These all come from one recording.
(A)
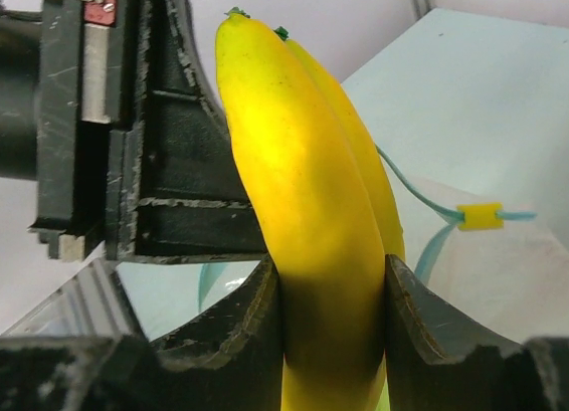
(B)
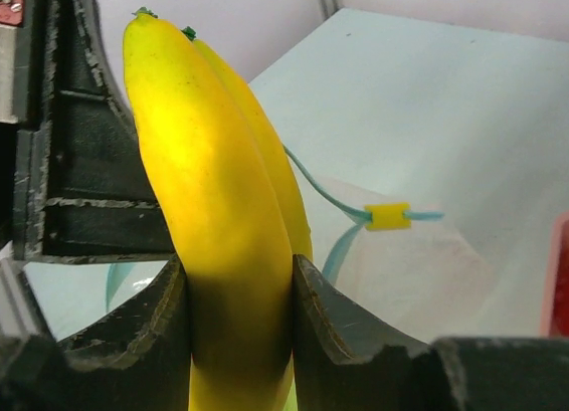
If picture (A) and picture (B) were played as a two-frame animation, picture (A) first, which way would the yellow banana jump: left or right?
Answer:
left
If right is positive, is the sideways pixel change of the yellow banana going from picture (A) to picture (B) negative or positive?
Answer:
negative
